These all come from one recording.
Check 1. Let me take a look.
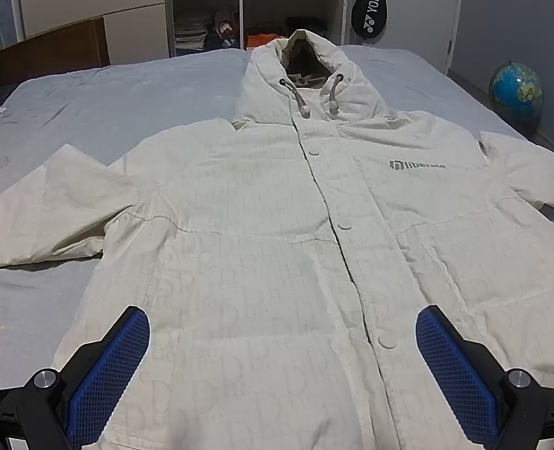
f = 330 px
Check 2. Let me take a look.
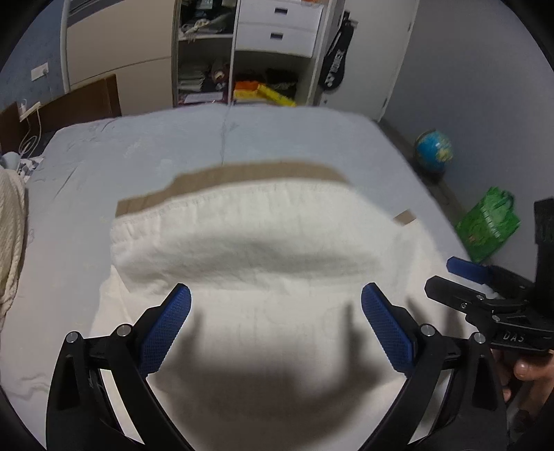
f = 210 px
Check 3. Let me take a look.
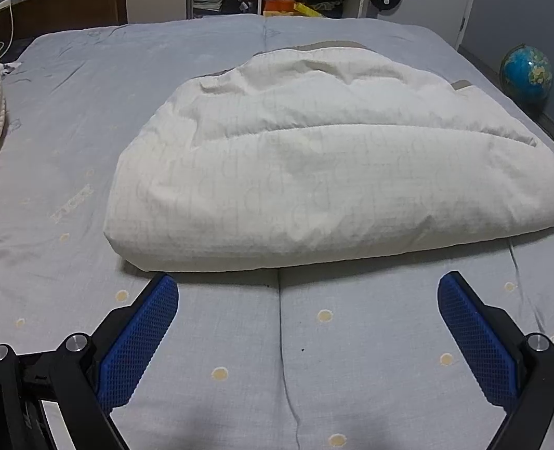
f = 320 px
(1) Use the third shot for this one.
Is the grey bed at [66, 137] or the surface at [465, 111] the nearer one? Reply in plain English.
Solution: Of the surface at [465, 111] and the grey bed at [66, 137], the one nearer the lens is the surface at [465, 111].
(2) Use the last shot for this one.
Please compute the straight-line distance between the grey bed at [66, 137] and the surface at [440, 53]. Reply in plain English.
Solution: A string stretched from the grey bed at [66, 137] to the surface at [440, 53] would measure 1002 millimeters.
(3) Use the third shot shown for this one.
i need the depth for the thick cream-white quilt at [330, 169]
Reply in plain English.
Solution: The thick cream-white quilt at [330, 169] is at a depth of 260 millimeters.
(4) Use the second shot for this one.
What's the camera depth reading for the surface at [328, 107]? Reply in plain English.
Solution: Along the camera's viewing axis, the surface at [328, 107] is 1732 millimeters out.
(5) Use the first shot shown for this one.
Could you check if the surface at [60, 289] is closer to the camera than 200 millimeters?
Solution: No.
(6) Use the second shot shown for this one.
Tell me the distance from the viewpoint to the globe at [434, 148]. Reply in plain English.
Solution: In camera coordinates, the globe at [434, 148] has a depth of 1041 millimeters.
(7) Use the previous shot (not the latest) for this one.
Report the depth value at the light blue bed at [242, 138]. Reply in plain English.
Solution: The distance from the camera to the light blue bed at [242, 138] comes out to 580 millimeters.
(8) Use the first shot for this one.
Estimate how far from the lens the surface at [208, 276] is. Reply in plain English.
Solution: Looking through the camera, the surface at [208, 276] is about 274 millimeters away.
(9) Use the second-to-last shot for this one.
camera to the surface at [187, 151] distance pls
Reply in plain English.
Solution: From the lens, the surface at [187, 151] is about 517 millimeters away.
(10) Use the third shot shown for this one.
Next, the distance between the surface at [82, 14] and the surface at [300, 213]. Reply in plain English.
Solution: The distance from the surface at [82, 14] to the surface at [300, 213] is 1244 millimeters.
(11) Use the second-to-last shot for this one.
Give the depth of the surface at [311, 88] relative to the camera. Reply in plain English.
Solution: The camera depth at the surface at [311, 88] is 1158 millimeters.
